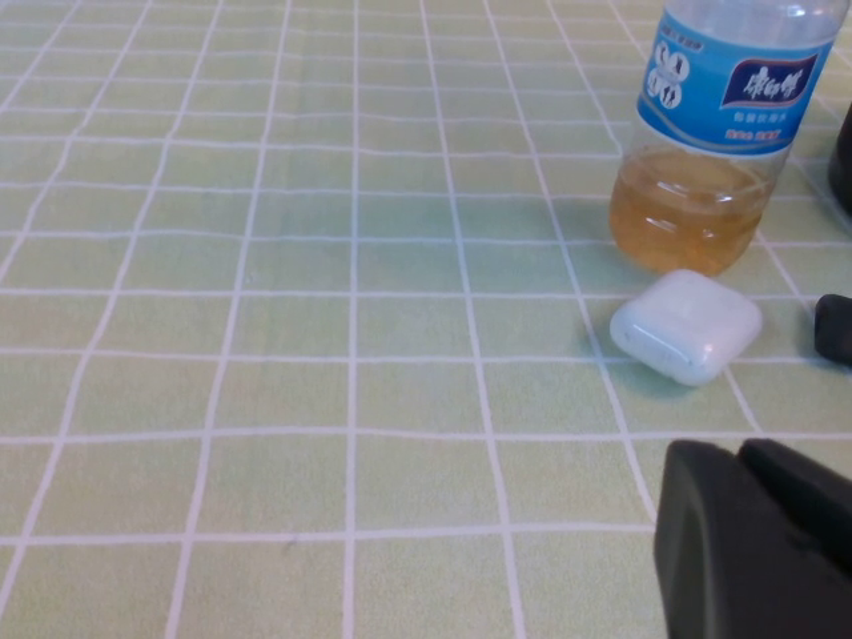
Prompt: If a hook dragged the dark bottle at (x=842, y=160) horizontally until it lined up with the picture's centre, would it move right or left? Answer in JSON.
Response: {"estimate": "left"}

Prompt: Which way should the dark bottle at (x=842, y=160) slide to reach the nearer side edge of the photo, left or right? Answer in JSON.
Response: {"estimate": "right"}

